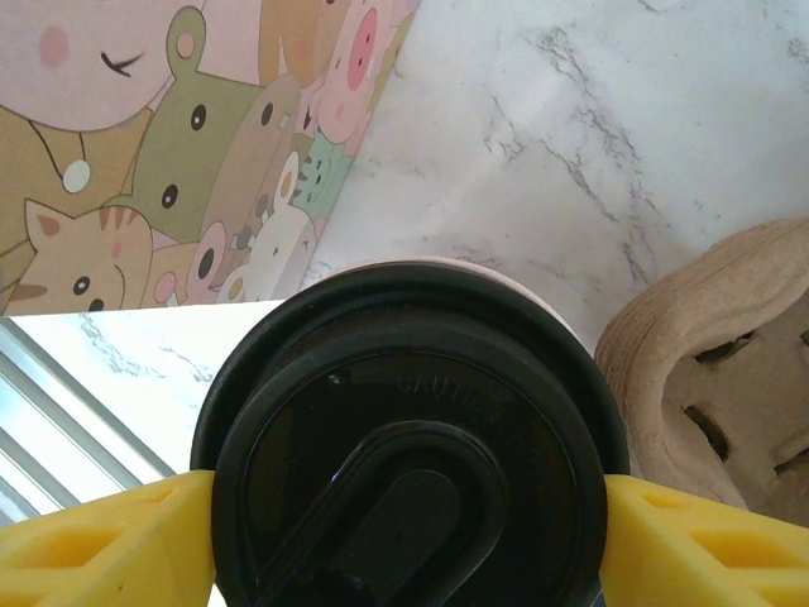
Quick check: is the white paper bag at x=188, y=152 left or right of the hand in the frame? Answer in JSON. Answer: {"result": "left"}
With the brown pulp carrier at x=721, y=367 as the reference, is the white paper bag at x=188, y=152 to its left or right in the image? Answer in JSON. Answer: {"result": "left"}
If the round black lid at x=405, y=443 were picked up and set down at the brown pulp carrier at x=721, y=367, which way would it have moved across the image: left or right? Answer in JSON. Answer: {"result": "right"}
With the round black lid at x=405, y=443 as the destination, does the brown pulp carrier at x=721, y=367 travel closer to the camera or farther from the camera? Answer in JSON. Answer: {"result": "closer"}
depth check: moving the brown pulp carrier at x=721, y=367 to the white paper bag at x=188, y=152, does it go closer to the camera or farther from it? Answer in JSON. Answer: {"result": "closer"}
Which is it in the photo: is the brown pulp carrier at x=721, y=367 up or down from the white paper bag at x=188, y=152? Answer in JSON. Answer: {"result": "down"}
